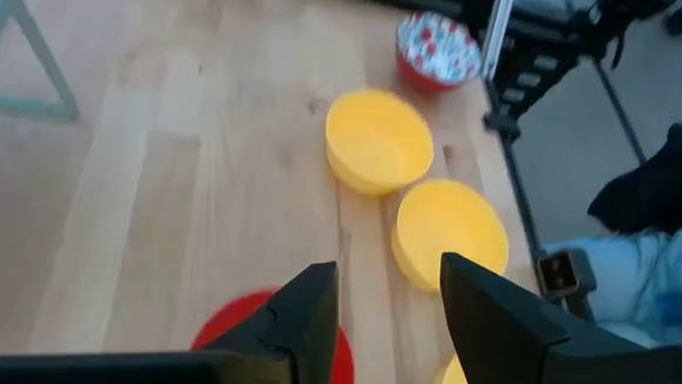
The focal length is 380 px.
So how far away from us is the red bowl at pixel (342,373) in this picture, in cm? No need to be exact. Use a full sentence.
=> Looking through the camera, the red bowl at pixel (342,373) is about 29 cm away.
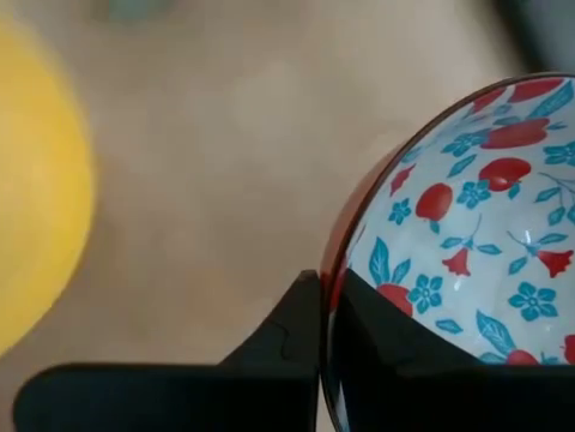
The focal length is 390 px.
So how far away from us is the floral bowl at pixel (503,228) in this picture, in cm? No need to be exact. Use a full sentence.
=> Looking through the camera, the floral bowl at pixel (503,228) is about 15 cm away.
